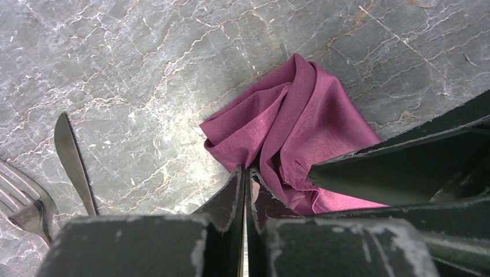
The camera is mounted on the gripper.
1. Could you work out how far sideways the hand has to go to line up with the cloth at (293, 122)? A rough figure will do. Answer in a sentence.
I need to move sideways to line up with the cloth, and the move is 3 cm to the right.
2. Test item: indicate whether the knife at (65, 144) is located left or right of the gripper. Answer in a sentence.
For alignment with the knife, the direction of travel is left.
3. How far past the fingertips, in the pointing direction, is the cloth? A rough figure will do. Answer in a sentence.
The along-axis distance from the fingertips to the cloth works out to 2 cm.
4. Is the knife still farther away than 1.3 cm along the line the tool tip is pointing? True or false?
True.
